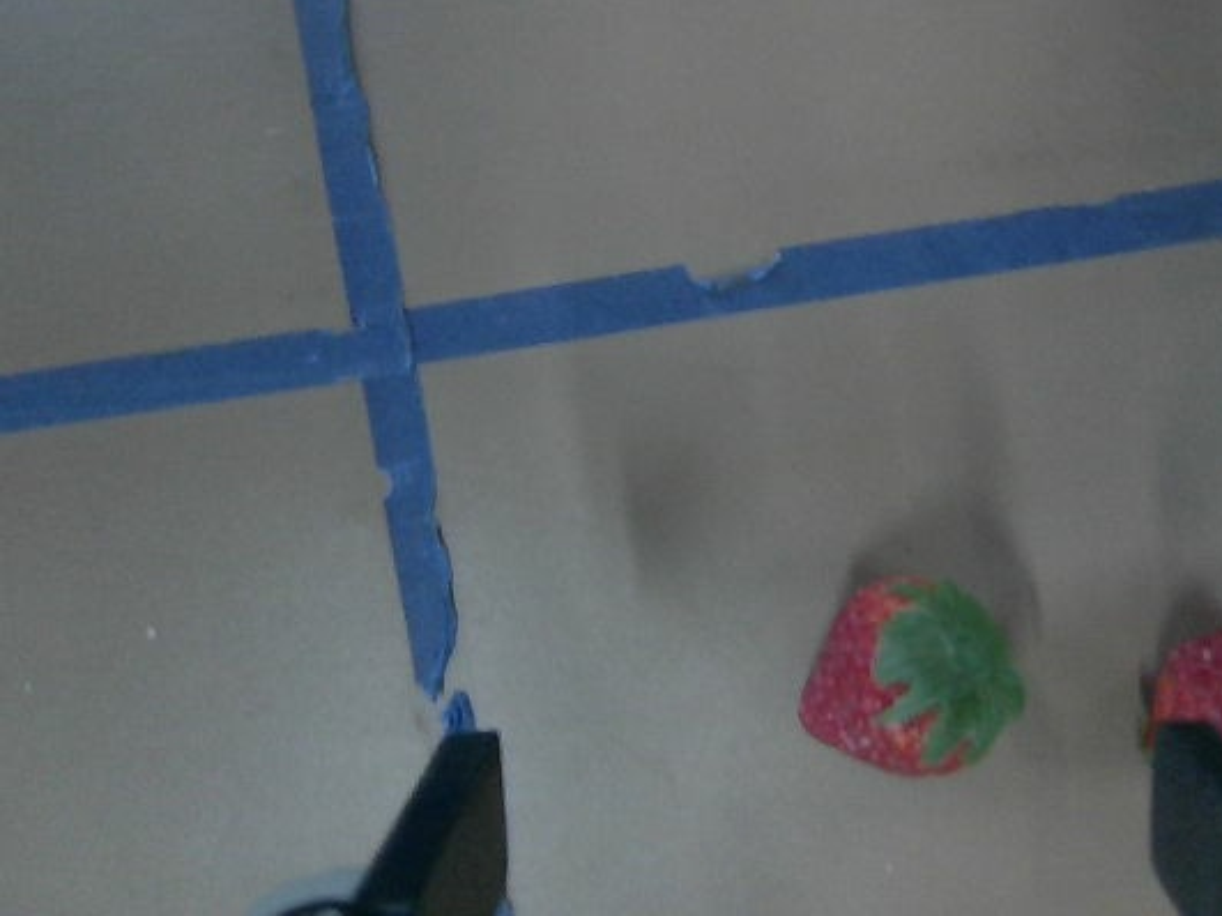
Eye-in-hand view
The span of the small red strawberry located at (912, 691) from edge to edge is 31 millimeters.
